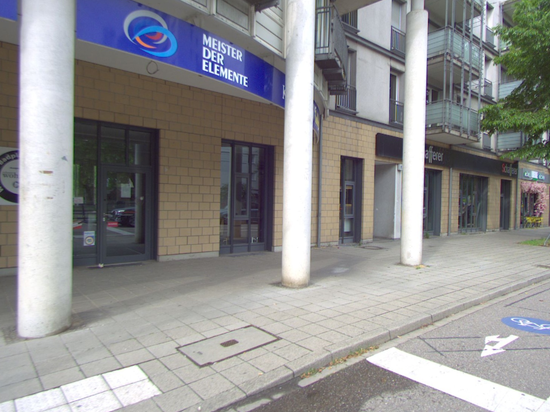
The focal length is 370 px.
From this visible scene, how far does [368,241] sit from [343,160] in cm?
299

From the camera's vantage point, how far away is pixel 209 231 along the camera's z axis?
9454 millimetres

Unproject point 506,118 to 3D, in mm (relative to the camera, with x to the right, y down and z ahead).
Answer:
(9217, -3370, 14602)

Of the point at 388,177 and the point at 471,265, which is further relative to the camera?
the point at 388,177

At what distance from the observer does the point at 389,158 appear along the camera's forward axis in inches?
558

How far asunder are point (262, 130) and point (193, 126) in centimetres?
207

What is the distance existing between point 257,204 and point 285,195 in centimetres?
636

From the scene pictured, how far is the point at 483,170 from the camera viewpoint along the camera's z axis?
63.4 ft

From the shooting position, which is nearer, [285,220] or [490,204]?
[285,220]

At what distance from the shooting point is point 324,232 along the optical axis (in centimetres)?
1203

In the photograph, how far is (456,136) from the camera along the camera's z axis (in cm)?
1556

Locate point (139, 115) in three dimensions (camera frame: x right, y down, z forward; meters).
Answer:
(-2.99, -1.92, 8.28)

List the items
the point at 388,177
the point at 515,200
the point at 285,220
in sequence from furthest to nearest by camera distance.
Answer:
1. the point at 515,200
2. the point at 388,177
3. the point at 285,220

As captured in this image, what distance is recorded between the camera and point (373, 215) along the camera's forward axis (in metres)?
13.6

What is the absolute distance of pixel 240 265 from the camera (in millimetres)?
8256

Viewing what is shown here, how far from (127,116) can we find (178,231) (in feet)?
8.96

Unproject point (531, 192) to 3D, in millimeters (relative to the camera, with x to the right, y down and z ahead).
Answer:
(17759, -919, 25412)

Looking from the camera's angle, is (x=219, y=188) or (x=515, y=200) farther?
(x=515, y=200)

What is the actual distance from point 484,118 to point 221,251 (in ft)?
42.3

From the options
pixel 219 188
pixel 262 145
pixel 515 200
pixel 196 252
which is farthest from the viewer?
pixel 515 200

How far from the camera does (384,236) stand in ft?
49.5

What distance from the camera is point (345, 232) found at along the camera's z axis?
1412 centimetres

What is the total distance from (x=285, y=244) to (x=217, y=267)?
221 cm
